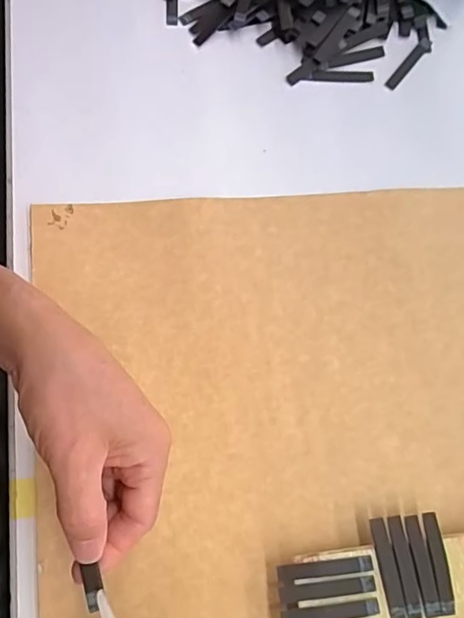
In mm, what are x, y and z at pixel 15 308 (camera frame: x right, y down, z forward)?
(-107, 0, 243)

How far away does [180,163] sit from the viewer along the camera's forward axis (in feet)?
1.42

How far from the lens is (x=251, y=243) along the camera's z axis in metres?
0.38

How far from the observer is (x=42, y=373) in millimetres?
224

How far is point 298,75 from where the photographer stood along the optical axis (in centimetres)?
42.4

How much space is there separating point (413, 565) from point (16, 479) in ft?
0.84

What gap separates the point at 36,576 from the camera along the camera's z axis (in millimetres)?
294

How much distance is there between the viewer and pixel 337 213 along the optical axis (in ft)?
1.30

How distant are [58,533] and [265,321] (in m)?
0.20

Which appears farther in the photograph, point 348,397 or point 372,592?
point 348,397

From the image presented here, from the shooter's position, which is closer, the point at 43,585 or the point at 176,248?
the point at 43,585

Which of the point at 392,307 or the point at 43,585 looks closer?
the point at 43,585

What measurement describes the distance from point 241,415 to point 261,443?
0.02 m

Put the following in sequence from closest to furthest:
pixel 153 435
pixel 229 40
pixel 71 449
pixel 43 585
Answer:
pixel 71 449 → pixel 153 435 → pixel 43 585 → pixel 229 40

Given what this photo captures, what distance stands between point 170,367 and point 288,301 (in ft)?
0.33

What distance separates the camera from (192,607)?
30.8cm

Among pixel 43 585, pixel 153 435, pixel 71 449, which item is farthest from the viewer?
pixel 43 585

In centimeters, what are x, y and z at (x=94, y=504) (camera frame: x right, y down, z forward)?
(-6.3, 9.0, 22.4)

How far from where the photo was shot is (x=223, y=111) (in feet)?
1.40

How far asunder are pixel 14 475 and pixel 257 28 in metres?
0.39

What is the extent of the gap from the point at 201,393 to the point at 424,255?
19.6 centimetres

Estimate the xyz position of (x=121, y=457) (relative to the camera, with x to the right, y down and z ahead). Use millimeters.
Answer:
(-54, 72, 237)

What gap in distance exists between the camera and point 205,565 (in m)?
0.32
